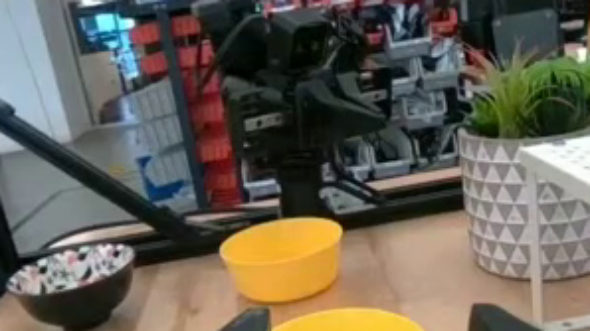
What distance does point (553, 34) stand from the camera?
7.989ft

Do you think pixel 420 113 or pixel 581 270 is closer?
pixel 581 270

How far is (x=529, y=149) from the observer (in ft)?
1.40

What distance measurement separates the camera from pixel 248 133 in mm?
544

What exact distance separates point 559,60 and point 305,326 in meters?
0.31

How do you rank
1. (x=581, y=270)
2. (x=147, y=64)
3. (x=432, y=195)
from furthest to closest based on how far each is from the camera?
1. (x=147, y=64)
2. (x=432, y=195)
3. (x=581, y=270)

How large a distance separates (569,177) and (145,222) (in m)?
0.50

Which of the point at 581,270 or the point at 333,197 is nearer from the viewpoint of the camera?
the point at 581,270

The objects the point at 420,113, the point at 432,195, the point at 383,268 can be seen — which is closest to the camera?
the point at 383,268

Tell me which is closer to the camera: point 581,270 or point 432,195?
point 581,270

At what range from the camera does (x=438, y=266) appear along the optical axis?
0.60 meters

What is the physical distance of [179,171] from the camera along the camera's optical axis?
2902mm

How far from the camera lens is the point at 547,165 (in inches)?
15.51

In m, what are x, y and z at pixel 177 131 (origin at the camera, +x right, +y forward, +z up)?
(-0.518, 2.868, 0.143)

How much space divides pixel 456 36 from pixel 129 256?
2150mm

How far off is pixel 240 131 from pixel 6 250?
37.1cm

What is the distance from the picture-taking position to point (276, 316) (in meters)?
0.56

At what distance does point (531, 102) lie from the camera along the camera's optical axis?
52.2 cm

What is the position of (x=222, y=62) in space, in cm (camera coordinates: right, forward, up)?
(-6.8, 61.9, 9.6)

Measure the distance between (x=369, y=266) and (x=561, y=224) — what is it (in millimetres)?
188

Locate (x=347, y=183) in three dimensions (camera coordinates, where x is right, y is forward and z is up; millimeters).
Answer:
(64, 782, -23)

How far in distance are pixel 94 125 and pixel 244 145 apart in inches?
185.08

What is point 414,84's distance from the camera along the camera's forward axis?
7.558ft
